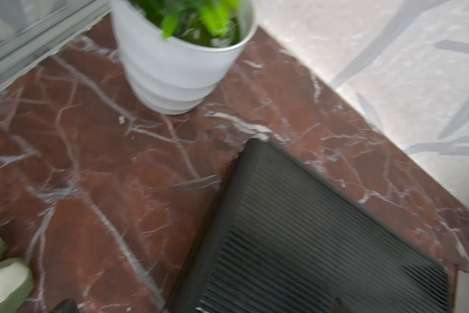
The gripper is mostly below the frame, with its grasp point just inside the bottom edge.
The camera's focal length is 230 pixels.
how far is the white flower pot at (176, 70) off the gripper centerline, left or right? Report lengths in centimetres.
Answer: 3.4cm to the left
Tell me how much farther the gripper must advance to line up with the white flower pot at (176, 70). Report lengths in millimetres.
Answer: 148mm
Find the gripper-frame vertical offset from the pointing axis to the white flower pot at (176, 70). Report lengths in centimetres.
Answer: 8.0cm up
